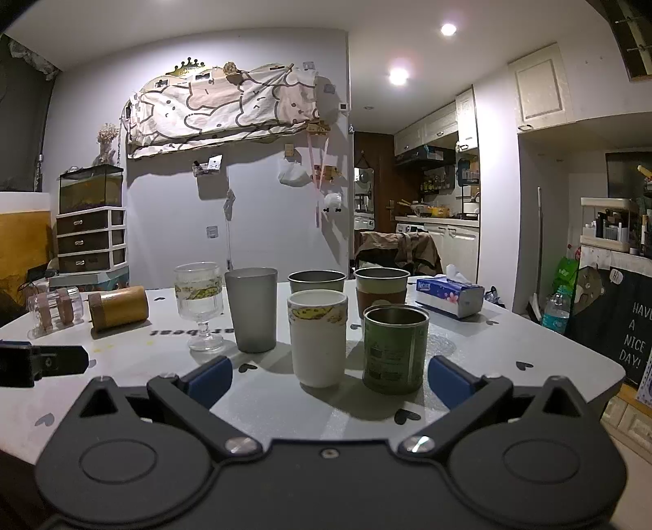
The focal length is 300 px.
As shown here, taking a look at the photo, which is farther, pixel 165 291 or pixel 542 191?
pixel 542 191

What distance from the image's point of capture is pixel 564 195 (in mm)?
1551

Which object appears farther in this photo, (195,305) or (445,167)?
(445,167)

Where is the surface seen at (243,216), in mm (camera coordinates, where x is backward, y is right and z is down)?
(-1339, -410, -308)

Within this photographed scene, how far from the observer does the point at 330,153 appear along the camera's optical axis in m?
1.332

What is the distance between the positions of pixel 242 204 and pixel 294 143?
370 mm

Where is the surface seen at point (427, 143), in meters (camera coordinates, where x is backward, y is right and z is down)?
(-2.666, 0.930, -1.379)

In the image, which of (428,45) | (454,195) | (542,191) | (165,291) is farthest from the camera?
(454,195)

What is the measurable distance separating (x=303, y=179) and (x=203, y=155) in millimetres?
491

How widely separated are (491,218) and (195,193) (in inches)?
70.43

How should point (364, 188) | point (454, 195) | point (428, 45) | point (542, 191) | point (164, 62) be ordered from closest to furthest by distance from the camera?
1. point (164, 62)
2. point (428, 45)
3. point (542, 191)
4. point (454, 195)
5. point (364, 188)

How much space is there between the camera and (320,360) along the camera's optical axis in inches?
12.27

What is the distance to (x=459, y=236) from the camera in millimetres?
2225

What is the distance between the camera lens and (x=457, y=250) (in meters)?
2.258

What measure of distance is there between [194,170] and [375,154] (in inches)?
103.79

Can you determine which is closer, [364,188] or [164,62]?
[164,62]

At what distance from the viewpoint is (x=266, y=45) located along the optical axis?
1159 millimetres

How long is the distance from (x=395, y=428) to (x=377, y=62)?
207.4cm

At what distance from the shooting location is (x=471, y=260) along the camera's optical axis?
2087 millimetres

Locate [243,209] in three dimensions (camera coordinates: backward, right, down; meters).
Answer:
(-1.331, -0.409, -0.341)

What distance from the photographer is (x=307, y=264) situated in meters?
1.434

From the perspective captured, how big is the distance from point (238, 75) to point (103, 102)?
76.8cm

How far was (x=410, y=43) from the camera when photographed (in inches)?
51.48
